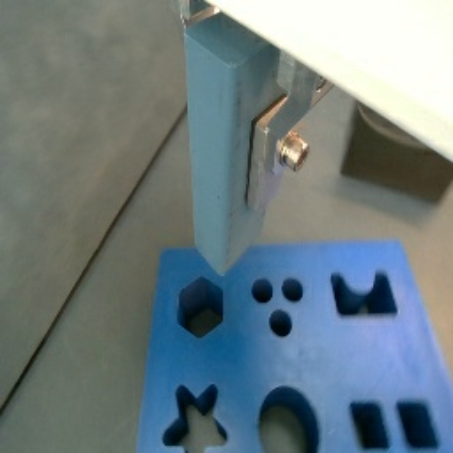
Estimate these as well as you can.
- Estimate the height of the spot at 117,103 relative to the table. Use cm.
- 6.1 centimetres
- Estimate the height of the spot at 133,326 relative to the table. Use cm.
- 0.0 centimetres
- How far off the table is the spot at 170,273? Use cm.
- 5.1 centimetres
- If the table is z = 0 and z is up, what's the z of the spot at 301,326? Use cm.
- 5.0 centimetres
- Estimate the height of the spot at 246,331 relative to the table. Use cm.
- 5.0 centimetres
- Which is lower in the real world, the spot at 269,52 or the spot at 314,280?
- the spot at 314,280
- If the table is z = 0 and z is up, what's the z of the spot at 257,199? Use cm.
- 16.6 centimetres
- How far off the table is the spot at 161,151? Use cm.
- 0.0 centimetres
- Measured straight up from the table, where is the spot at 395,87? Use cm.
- 23.2 centimetres
